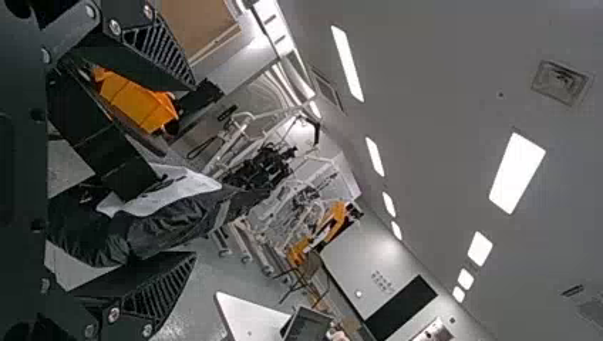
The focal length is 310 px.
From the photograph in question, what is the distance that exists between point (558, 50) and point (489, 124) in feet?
3.101

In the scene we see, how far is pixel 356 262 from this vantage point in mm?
7785

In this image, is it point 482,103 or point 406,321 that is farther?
point 406,321

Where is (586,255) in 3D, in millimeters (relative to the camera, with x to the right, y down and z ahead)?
(2500, 769, 2737)

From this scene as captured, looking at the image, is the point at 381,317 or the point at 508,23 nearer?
the point at 508,23

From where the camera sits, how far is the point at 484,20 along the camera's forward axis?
6.785 feet

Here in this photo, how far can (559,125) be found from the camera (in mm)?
2106

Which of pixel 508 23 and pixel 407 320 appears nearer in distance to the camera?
pixel 508 23

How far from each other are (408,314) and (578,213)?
226.74 inches

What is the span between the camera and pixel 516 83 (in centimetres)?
216.4

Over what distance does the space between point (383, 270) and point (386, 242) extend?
714 millimetres

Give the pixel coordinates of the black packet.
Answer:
(167, 230)

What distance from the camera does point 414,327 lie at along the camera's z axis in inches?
286.39

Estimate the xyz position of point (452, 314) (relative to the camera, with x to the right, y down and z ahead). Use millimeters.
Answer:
(3470, 3456, 7255)

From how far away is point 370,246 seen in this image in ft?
26.011

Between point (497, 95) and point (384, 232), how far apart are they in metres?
6.101

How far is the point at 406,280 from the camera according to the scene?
7609 millimetres

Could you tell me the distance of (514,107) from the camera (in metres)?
2.336
